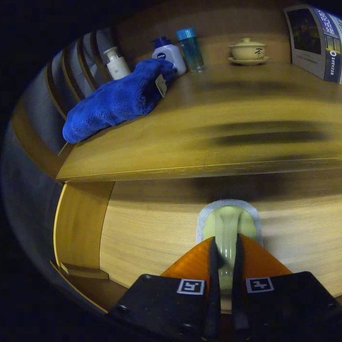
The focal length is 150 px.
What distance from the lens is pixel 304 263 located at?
0.277ft

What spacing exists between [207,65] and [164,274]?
0.410m

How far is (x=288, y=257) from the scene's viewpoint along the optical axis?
0.327 feet

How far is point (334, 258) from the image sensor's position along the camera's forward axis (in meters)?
0.062

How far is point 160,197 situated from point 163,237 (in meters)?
0.068

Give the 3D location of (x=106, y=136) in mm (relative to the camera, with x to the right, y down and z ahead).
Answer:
(-95, -53, 194)

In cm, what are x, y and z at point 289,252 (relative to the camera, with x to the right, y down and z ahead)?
(11.4, 10.4, 10.2)

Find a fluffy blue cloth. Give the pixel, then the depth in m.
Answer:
(118, 102), 0.164 m

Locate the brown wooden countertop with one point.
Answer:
[250,128]

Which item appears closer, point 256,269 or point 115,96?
point 256,269

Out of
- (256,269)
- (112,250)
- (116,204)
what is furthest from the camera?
(116,204)

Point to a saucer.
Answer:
[248,61]

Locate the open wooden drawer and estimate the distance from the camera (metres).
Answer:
(321, 232), 0.090 metres

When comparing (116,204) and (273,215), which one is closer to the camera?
(273,215)

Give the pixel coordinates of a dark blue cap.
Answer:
(162, 42)

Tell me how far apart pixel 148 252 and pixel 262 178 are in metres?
0.195

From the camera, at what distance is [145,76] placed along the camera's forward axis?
0.534 feet

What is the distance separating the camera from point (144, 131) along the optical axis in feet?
0.483

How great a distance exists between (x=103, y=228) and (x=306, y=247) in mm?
322

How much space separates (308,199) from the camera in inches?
4.76

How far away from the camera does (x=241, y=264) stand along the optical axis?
0.076 metres

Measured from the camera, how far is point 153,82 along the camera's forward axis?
0.181 metres

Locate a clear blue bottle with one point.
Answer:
[191,49]
